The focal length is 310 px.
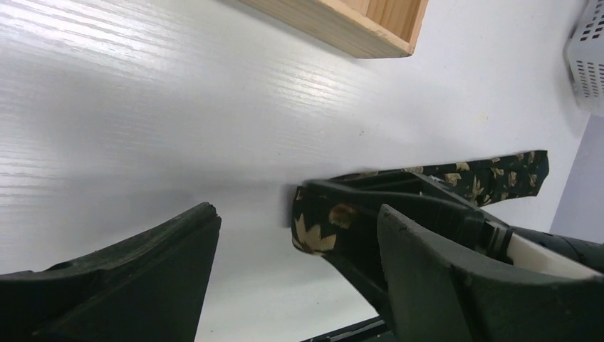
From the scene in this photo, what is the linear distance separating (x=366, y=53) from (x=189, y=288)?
0.182m

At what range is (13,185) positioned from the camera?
136 mm

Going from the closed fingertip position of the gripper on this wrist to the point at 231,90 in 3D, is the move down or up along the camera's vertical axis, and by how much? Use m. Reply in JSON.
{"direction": "up", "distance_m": 0.066}

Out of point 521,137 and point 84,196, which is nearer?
point 84,196

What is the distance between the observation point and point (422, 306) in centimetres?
8.7

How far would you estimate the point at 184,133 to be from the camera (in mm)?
174

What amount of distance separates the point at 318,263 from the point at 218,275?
90 millimetres

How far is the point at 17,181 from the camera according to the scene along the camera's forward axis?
137 millimetres

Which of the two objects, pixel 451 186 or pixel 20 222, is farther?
pixel 451 186

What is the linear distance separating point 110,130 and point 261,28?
0.101 meters

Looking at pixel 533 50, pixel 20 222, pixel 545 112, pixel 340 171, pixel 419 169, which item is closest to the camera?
pixel 20 222

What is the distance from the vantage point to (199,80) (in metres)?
0.171

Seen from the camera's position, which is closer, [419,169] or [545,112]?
[419,169]

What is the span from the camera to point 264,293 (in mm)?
239

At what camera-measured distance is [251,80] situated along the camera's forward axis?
0.189m

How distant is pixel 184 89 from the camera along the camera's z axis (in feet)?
0.551

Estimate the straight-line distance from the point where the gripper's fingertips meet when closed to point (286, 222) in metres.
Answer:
0.087

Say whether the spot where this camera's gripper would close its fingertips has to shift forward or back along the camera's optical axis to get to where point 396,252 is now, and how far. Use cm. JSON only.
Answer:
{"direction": "back", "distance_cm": 3.5}

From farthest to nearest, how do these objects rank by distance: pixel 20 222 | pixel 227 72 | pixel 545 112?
1. pixel 545 112
2. pixel 227 72
3. pixel 20 222

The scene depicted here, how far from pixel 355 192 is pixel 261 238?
77mm

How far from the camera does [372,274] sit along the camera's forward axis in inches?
7.48

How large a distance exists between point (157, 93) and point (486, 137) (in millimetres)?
382

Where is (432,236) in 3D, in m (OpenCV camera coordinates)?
(0.041, 0.020, 0.099)

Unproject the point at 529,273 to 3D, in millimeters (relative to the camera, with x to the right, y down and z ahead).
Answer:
(50, 22, 69)

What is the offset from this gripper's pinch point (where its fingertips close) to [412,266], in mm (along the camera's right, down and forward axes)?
(38, 12, -53)

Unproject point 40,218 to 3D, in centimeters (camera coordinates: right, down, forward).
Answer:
(-12.6, 2.1, 14.5)

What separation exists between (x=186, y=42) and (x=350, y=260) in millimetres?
160
